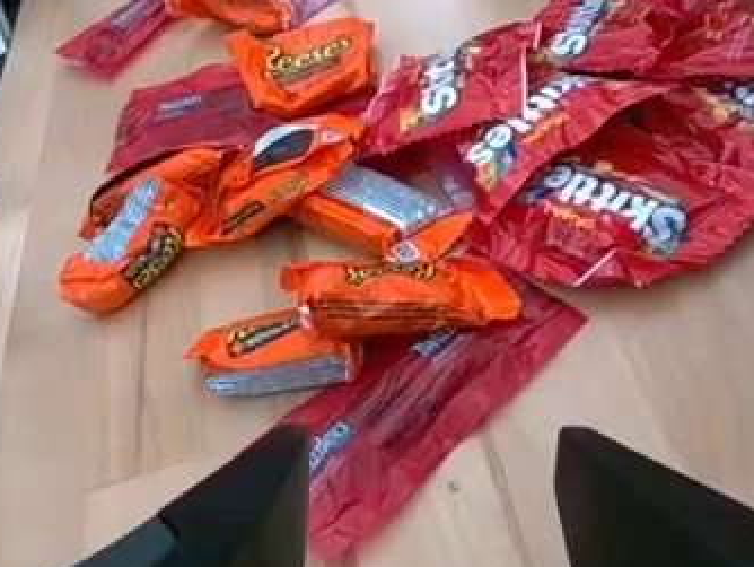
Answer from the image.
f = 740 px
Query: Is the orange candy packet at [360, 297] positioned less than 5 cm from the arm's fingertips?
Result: Nope.
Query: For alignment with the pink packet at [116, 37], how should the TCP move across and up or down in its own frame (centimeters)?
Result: left 16.1; up 6.1
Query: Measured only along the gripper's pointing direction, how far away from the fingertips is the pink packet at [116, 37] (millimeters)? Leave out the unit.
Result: 372
